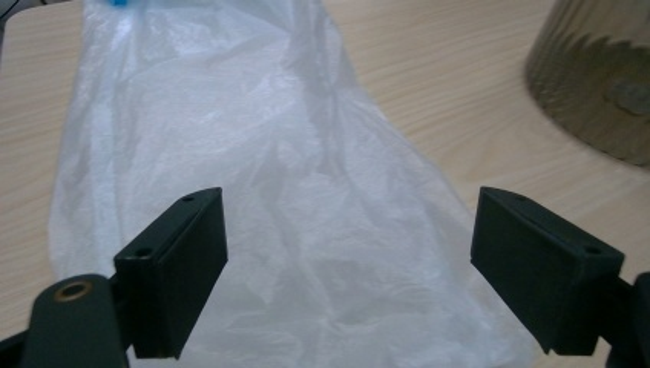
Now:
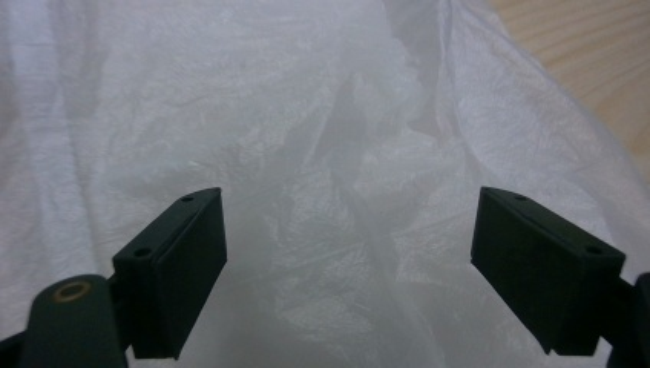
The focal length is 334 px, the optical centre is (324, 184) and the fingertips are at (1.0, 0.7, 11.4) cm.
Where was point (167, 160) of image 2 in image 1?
[170, 192]
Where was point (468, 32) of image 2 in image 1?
[350, 117]
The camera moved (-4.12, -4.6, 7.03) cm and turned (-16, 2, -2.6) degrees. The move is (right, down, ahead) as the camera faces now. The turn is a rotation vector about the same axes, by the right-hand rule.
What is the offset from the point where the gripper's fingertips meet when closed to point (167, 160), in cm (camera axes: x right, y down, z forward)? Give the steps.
Same point in image 1: (170, 192)
Lens distortion: small
With the camera's turn undone = (170, 192) rotated by (16, -2, 2.6) degrees = (152, 88)
Disparity in y = 88 - 160 = -72 px
Pixels from centre = 88 - 184 = -96 px
Depth = (focal length * move down - pixels from centre * move ahead) / disparity = (334 * (-4.6) - (-96) * 7.03) / (-72) = (-1536.4 - (-674.88)) / (-72) = -861.52 / (-72) = 12.0 cm
Right of the camera = (x - centre x) * depth / focal length = (167 - 324) * 12.0 / 334 = -5.6 cm
Down from the camera = (y - centre y) * depth / focal length = (160 - 184) * 12.0 / 334 = -0.9 cm
Offset = (right, down, depth) - fingertips = (-5.6, -0.9, 12.0) - (1.0, 0.7, 11.4) = (-6.6, -1.6, 0.6) cm
Between the fingers? no
